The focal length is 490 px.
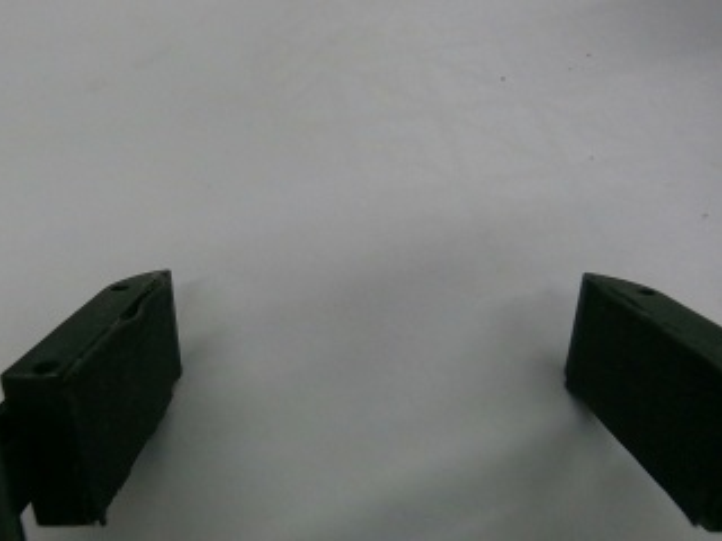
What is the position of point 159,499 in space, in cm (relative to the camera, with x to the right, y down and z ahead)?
(-4.8, 5.5, 11.3)

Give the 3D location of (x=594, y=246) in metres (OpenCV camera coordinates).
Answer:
(0.082, -0.008, 0.178)

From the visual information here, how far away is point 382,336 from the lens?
14.9 cm

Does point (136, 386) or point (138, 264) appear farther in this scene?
point (138, 264)

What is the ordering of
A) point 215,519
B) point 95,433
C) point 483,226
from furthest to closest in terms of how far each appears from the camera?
1. point 483,226
2. point 215,519
3. point 95,433

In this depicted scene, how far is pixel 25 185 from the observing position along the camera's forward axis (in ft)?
0.517

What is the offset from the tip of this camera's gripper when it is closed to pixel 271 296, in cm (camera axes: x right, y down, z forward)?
(-2.9, 0.0, 3.7)

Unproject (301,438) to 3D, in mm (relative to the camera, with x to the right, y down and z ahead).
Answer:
(-16, 45, 131)

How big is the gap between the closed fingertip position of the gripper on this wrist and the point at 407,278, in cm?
4.9

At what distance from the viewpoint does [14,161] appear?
16.2 centimetres

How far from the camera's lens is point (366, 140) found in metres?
0.189

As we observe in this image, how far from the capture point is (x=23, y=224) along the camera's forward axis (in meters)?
0.151

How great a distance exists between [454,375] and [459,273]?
0.035 metres

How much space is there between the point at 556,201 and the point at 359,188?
7.3 centimetres

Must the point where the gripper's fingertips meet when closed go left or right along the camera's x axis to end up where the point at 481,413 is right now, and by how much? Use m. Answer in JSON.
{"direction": "right", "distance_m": 0.033}

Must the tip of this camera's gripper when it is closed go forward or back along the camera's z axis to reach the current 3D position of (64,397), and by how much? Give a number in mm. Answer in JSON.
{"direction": "back", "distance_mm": 40}

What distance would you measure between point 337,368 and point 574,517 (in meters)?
0.073

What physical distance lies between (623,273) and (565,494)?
0.262ft

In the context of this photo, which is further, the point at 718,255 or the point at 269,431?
the point at 718,255

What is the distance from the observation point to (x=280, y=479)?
126mm

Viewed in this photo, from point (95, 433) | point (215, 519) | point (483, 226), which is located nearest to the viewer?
point (95, 433)

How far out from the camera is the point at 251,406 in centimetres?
13.3

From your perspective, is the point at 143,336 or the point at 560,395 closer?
the point at 143,336

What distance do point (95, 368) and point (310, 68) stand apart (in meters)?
0.165

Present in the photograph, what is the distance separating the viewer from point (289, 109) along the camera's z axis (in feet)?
0.634

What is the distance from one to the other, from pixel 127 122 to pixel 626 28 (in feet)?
0.789

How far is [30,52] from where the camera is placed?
188mm
